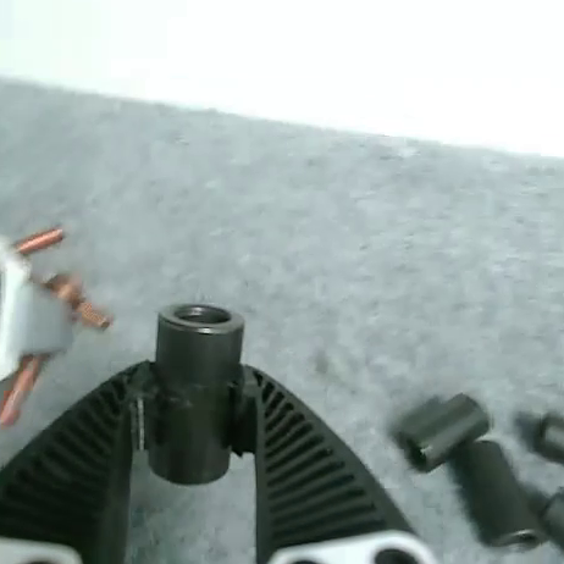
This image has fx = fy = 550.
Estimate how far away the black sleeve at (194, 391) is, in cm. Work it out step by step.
Physical span ≈ 4.0 cm
Edge pixels: (185, 483), (204, 304)
Apparent span = √((204 − 185)² + (483 − 304)²) = 180 px
Distance = focal length × physical span / apparent span = 550 × 4.0 / 180 = 12.2 cm
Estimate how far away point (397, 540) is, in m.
0.074
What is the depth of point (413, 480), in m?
0.208
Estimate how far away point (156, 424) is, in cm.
11.7
